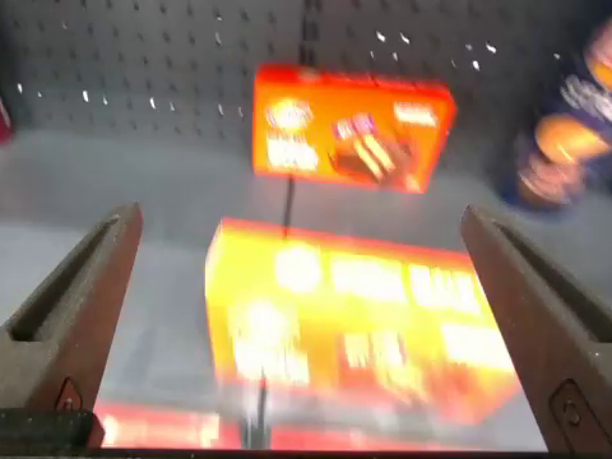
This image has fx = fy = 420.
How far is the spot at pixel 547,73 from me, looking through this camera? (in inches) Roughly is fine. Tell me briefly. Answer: The distance between the lens and the spot at pixel 547,73 is 16 inches.
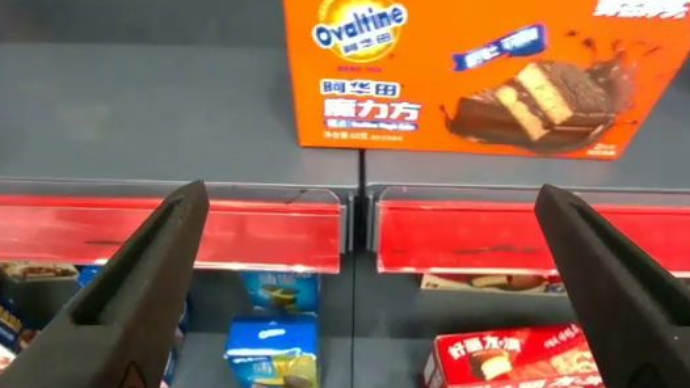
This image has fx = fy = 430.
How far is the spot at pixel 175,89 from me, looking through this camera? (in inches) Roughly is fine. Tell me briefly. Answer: The distance between the lens and the spot at pixel 175,89 is 11 inches.
